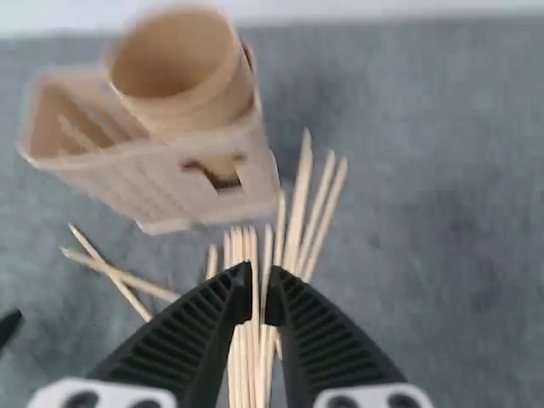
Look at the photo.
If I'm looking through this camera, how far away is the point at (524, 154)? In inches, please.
14.0 in
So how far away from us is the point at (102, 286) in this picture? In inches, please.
14.4 in
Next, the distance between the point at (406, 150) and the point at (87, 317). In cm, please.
34.0 cm
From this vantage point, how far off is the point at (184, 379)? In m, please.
0.081 m
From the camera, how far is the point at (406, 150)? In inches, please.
14.7 in
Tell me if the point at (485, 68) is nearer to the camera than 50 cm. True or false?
True
